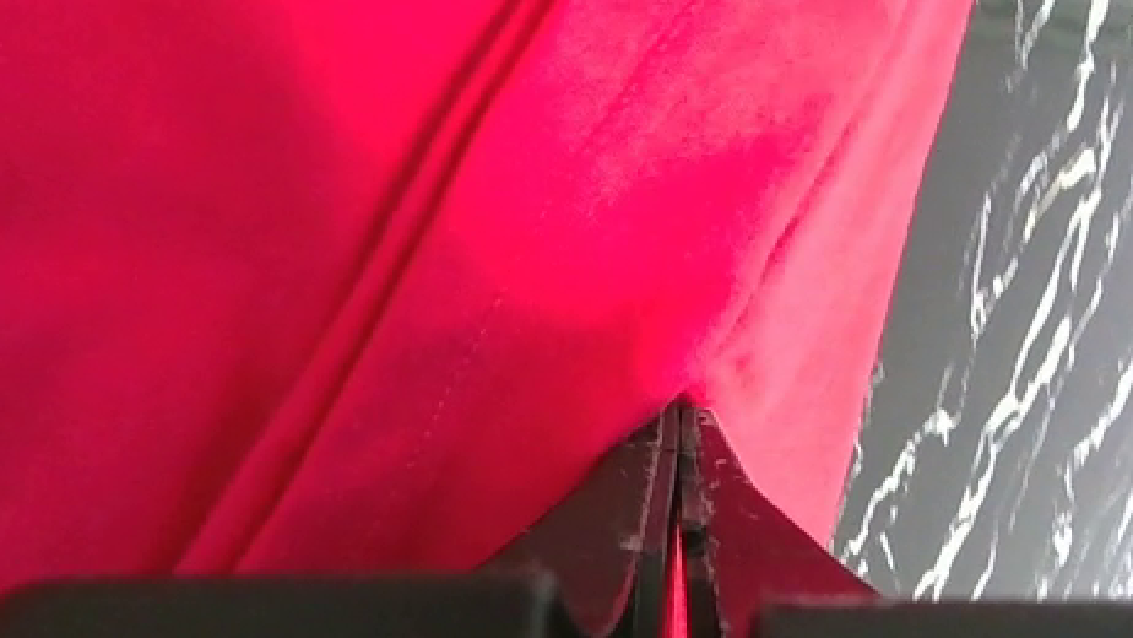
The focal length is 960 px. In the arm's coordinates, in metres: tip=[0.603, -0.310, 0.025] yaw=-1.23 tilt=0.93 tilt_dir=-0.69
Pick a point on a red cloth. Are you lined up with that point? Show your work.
Red cloth: pixel (423, 87)
Going straight down, the gripper lands at: (639, 403)
Error right in the picture ≈ -0.034 m
Error up in the picture ≈ 0.057 m
Picture right, in the arm's axes = (cos(yaw), sin(yaw)) = (cos(-1.23), sin(-1.23)) = (0.334, -0.942)
Picture up, in the arm's axes = (-sin(yaw), cos(yaw)) = (0.942, 0.334)
Move = error right · picture right + error up · picture up = -0.034 · (0.334, -0.942) + 0.057 · (0.942, 0.334) = (0.042, 0.051) m
Goal = tip + move = (0.603, -0.310) + (0.042, 0.051) = (0.645, -0.259) m
Length of the move = √(0.042² + 0.051²) = 0.066 m
Lined up (within 0.02 m)? 0.066 ≥ 0.02, so no
